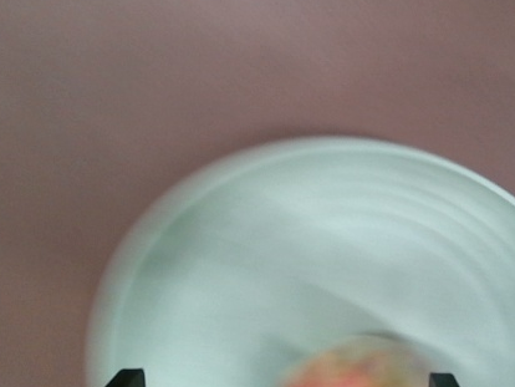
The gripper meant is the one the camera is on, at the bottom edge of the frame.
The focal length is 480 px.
**Give the distance from the end effector fingertips to the green plate at [299, 245]. (in centimetres)**
The straight-line distance between the gripper tips and the green plate at [299, 245] is 6.9 cm.

